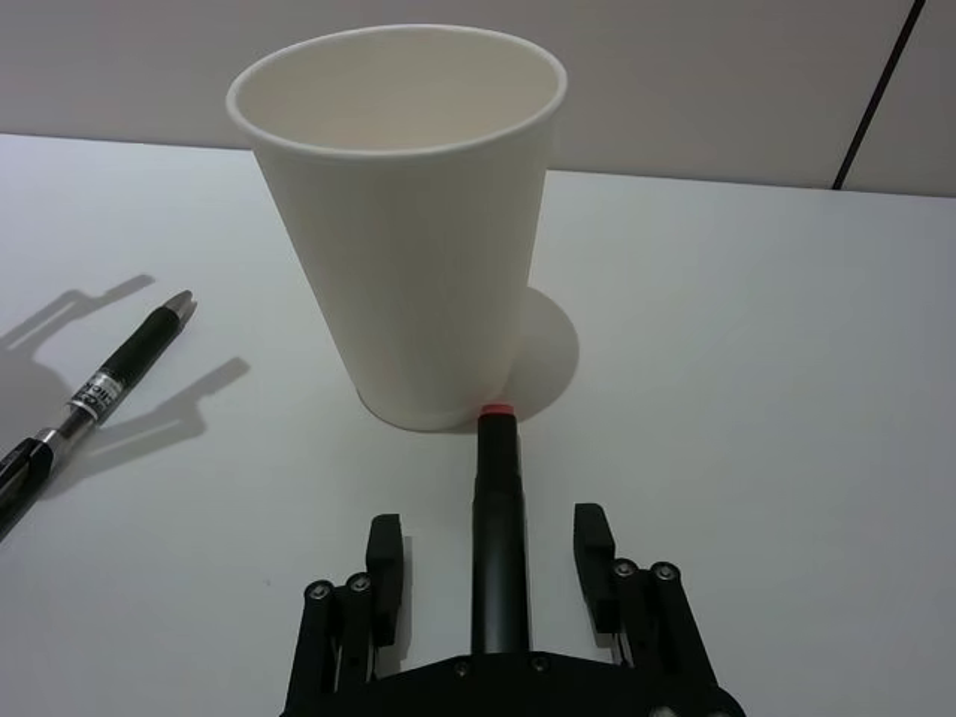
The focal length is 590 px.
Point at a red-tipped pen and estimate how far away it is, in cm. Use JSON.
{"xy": [499, 465], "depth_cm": 18.1}
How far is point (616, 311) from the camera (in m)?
0.256
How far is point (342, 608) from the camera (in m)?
0.142
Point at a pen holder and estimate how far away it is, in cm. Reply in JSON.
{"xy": [405, 226], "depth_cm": 13.5}
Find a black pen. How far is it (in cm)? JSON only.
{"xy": [91, 402], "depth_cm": 21.4}
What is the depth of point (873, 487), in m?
0.193
